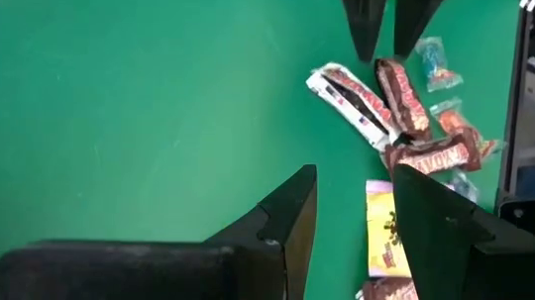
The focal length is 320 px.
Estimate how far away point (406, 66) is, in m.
0.352
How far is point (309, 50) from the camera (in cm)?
33.5
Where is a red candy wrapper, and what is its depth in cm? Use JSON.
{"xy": [402, 98], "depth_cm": 31.5}
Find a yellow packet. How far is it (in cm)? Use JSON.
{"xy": [386, 254], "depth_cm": 25.5}
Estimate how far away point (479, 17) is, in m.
0.409
